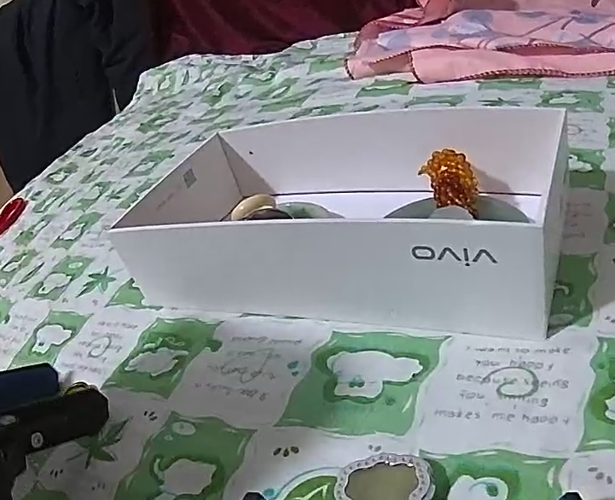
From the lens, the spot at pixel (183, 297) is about 23 centimetres away.
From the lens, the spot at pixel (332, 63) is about 51 centimetres away.
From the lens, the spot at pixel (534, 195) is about 23 centimetres away.
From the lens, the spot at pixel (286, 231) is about 18 centimetres away.
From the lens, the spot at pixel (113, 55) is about 92 centimetres away.
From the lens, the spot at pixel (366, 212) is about 26 centimetres away.
